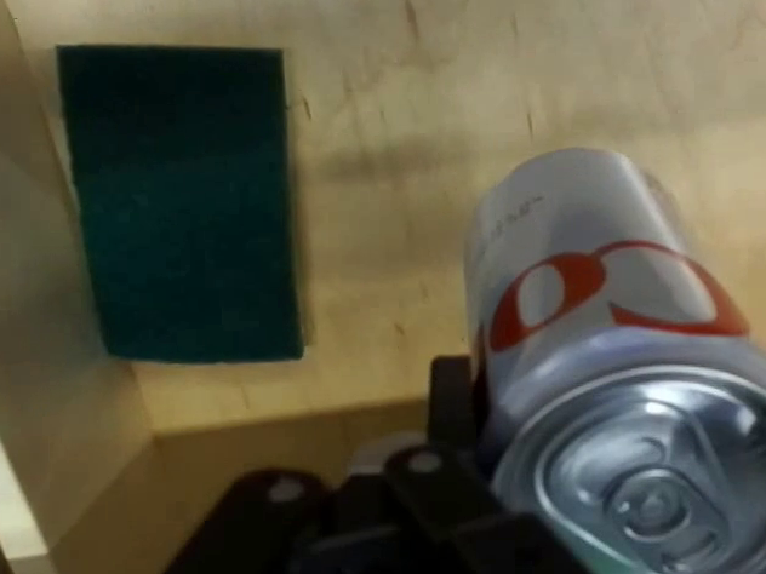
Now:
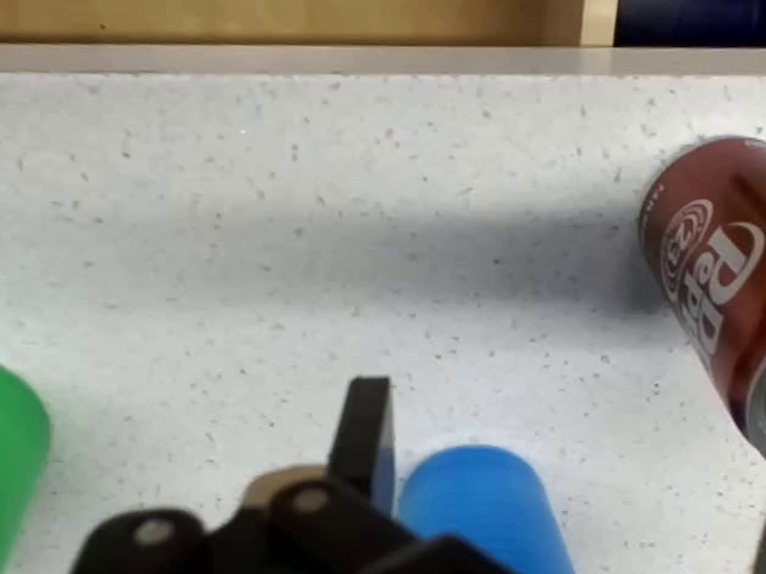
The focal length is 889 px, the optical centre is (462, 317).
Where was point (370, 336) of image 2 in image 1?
out of view
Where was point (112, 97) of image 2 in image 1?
out of view
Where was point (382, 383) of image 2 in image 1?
moved
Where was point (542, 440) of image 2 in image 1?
out of view
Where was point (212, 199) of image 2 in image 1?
out of view
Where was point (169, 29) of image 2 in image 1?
hidden
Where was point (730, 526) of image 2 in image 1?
out of view
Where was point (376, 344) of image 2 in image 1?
out of view
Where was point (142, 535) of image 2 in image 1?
on the gripper
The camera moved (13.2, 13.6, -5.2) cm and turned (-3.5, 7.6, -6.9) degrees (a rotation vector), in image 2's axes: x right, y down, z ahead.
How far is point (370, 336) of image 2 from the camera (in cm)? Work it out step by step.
In image 1: out of view, so can't triangulate
Depth by eye: about 31.6 cm
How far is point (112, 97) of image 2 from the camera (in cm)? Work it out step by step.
In image 1: out of view, so can't triangulate
Depth by eye: about 26.8 cm
